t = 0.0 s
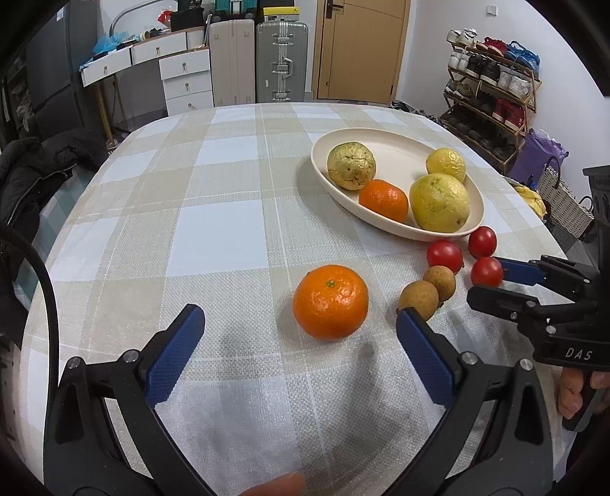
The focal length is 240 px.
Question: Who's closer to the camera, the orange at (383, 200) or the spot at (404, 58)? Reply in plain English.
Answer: the orange at (383, 200)

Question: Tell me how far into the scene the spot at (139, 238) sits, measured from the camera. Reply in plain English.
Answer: Maybe 20.1 cm.

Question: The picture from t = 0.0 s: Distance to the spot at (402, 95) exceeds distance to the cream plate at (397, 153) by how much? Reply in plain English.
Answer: That's about 199.5 cm.

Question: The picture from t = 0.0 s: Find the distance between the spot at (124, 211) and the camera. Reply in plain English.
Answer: 22.6 cm or so.

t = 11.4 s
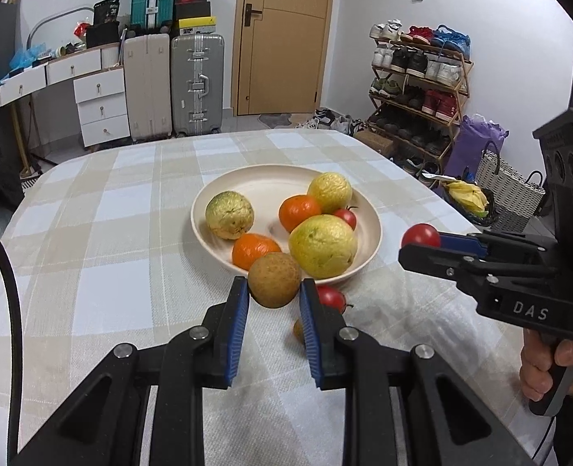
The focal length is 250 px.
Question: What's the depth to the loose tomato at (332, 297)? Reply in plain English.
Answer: It's about 21.0 cm away.

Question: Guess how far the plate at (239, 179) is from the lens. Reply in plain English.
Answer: Roughly 36.2 cm from the viewpoint.

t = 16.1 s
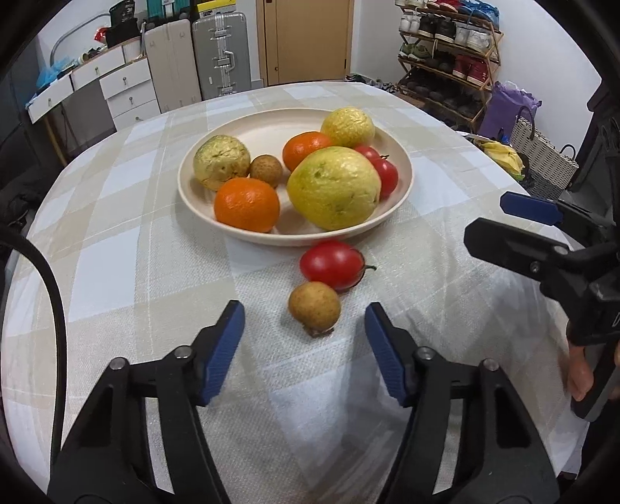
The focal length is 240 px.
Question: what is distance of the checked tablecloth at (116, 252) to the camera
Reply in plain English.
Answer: I'd say 17.9 cm.

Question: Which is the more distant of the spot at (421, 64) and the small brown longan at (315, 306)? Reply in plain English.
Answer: My answer is the spot at (421, 64).

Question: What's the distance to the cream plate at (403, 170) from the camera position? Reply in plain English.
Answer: Somewhere near 21.5 cm.

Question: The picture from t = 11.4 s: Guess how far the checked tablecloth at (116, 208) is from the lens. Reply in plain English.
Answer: It's roughly 30.9 cm from the lens.

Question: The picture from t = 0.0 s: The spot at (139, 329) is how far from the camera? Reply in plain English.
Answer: Close to 14.1 cm.

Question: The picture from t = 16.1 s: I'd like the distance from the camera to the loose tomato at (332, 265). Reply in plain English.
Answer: Depth: 14.6 cm.

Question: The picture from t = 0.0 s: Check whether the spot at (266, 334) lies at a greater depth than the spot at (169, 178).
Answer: nope

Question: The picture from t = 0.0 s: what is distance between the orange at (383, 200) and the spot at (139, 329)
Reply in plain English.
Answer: Roughly 22.7 cm.

